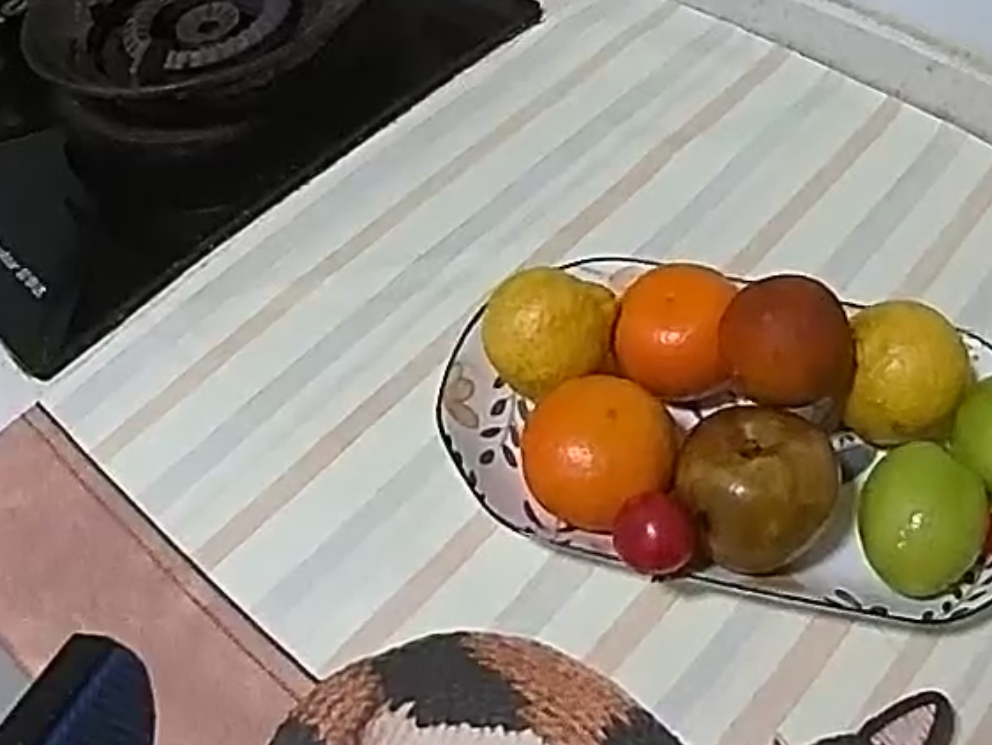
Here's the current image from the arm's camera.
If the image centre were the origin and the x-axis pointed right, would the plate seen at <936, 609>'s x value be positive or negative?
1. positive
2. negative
1
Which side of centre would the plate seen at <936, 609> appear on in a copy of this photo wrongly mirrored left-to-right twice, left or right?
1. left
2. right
2
